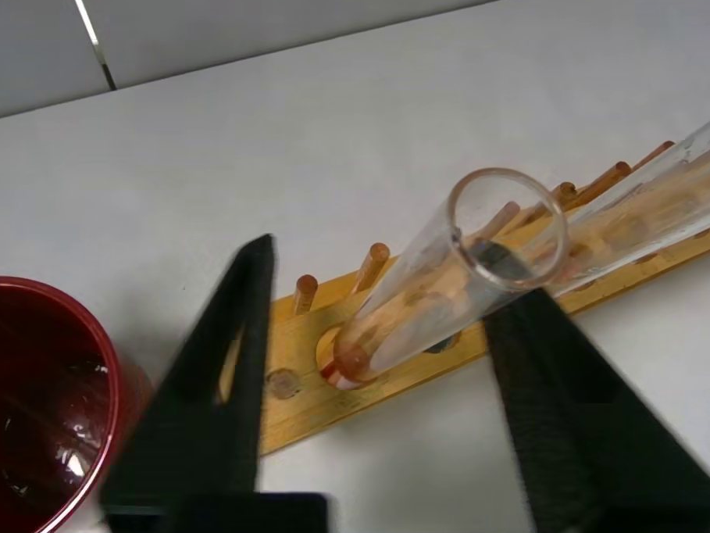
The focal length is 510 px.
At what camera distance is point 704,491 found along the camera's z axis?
6.7 centimetres

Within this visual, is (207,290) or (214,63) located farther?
(214,63)

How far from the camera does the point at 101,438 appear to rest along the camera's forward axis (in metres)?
0.205

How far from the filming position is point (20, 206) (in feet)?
0.825

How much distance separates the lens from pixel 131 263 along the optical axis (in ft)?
0.821

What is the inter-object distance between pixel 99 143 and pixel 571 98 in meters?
0.294

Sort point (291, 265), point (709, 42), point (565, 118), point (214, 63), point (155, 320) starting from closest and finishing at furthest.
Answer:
point (155, 320) → point (291, 265) → point (214, 63) → point (565, 118) → point (709, 42)

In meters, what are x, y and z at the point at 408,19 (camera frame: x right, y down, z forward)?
(0.035, -0.166, 0.340)

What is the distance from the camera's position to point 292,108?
300mm

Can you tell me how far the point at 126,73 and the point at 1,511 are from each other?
0.225m

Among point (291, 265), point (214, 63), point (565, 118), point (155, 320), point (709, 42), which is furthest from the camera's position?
point (709, 42)

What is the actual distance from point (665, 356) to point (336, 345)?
0.715 feet

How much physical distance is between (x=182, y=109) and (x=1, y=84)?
92mm

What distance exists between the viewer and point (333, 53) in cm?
32.1

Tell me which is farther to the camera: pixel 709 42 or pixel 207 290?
pixel 709 42

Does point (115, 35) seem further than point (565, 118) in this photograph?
No

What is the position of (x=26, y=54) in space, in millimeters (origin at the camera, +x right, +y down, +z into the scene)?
(-164, -106, 242)

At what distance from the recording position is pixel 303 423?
0.152m

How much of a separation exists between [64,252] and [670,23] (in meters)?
0.437

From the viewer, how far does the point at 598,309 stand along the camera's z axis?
0.285m

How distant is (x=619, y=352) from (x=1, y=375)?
29.1 cm

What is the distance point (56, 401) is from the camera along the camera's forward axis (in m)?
0.202

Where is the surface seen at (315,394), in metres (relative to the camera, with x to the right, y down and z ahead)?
(-0.012, 0.039, 0.155)
